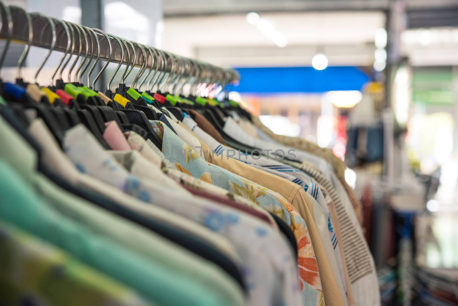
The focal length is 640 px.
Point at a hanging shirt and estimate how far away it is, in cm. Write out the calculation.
Position in the image: (128, 200)
Edge pixels: (28, 129), (240, 261)
Apparent size = √((240 - 28)² + (261 - 129)²) = 250 px
Real size ≈ 24.0 cm
Distance = focal length · real size / apparent size = 640 · 24.0 / 250 = 61.4 cm
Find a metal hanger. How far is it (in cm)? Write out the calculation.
Position in the image: (29, 40)
Edge pixels: (21, 78), (25, 11)
Apparent size = √((25 - 21)² + (78 - 11)²) = 67 px
Real size ≈ 7.0 cm
Distance = focal length · real size / apparent size = 640 · 7.0 / 67 = 66.9 cm
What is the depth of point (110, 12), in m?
0.950
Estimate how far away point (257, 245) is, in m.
0.625
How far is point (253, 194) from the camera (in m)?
0.690
